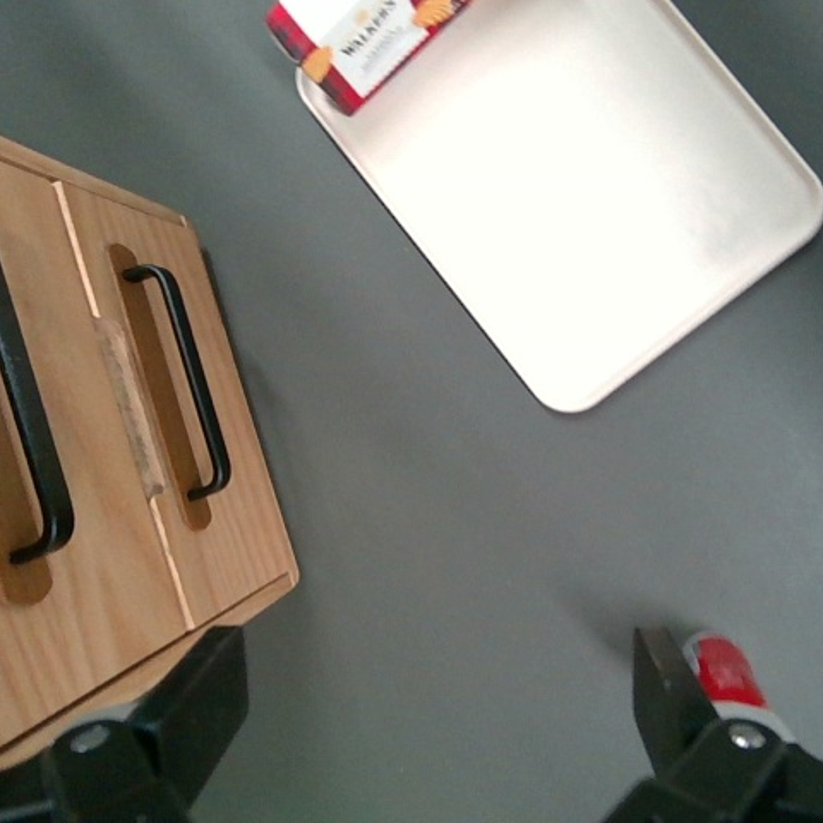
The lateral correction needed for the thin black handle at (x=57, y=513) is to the left.
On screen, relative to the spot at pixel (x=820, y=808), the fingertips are higher.
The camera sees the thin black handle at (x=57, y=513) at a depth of 31.0 cm.
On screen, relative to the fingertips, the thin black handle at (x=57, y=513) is higher.
